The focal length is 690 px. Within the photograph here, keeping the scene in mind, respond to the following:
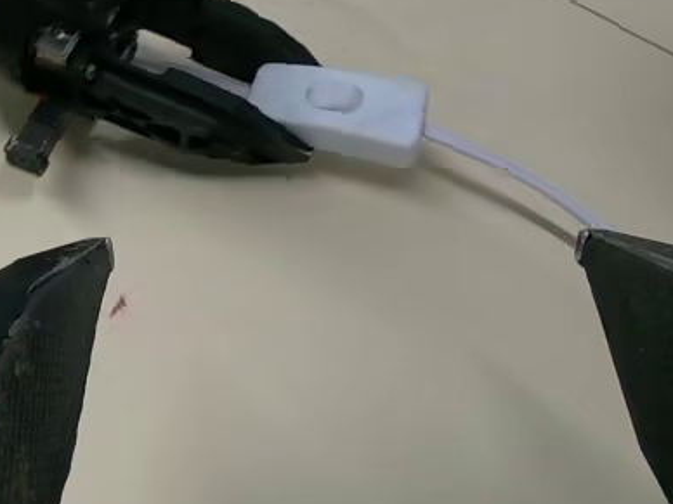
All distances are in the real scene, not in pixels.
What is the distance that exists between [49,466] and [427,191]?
17.7 cm

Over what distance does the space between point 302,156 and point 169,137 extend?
45 millimetres

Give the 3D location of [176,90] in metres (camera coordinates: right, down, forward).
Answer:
(-0.050, -0.050, 0.207)

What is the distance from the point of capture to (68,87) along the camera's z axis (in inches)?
8.13

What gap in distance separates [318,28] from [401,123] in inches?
3.30

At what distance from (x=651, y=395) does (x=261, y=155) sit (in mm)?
158

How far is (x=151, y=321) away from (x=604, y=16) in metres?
0.232

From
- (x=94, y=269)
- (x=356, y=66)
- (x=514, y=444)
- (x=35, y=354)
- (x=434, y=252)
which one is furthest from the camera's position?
(x=356, y=66)

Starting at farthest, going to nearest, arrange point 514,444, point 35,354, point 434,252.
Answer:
point 434,252
point 514,444
point 35,354

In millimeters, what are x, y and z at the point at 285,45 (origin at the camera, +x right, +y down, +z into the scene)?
(-18, -72, 232)

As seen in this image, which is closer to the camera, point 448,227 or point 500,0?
point 448,227

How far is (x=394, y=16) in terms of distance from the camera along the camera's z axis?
28.7cm

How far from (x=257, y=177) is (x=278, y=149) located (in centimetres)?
1.6

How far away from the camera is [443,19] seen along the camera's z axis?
0.946 ft

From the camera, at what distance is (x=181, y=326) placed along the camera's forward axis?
20.0 centimetres

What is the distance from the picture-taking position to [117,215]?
0.218m

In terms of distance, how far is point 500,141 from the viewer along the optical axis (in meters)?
0.251

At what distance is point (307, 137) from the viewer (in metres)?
0.222

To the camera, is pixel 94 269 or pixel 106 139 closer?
pixel 94 269

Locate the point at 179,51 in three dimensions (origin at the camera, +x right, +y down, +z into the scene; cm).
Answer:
(-6.1, -7.9, 25.9)

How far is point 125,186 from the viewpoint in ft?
0.738

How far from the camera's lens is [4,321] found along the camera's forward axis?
6.8 centimetres

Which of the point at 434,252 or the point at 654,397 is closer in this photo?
the point at 654,397
